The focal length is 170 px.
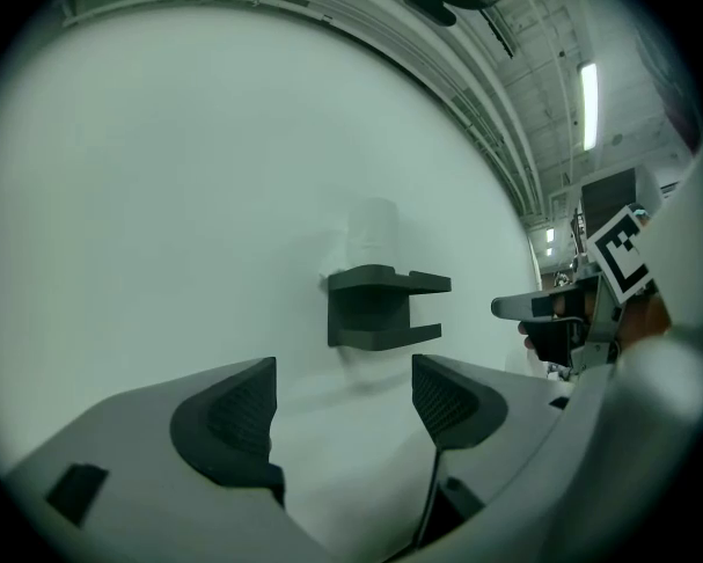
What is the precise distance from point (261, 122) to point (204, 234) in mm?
210

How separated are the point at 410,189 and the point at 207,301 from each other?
0.437 metres

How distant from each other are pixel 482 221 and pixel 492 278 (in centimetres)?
25.7

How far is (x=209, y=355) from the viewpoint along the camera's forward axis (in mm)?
165

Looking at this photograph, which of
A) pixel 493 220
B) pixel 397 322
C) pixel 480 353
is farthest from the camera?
pixel 493 220

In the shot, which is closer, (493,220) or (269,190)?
(269,190)

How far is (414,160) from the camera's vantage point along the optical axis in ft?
1.306

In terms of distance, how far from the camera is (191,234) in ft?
0.521

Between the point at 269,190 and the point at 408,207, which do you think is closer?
the point at 269,190

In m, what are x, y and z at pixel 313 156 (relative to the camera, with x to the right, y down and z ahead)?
(-0.062, -0.207, 0.248)

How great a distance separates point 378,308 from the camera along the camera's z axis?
0.295 metres

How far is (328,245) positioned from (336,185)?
0.107 m

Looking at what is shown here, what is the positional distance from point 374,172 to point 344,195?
0.103 metres

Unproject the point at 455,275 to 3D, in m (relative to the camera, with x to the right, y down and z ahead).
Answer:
(0.289, -0.016, 0.446)

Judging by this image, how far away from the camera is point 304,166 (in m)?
0.239

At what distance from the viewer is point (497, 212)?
91.6cm

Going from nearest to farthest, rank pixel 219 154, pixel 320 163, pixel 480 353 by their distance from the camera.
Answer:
1. pixel 219 154
2. pixel 320 163
3. pixel 480 353

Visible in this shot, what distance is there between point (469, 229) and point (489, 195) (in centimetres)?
68.5

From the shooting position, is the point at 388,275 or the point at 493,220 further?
the point at 493,220

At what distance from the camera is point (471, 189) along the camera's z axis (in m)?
0.671

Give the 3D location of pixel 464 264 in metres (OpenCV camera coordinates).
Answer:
(0.350, -0.049, 0.487)

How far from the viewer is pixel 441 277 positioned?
9.33 inches

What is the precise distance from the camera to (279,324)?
21.2cm
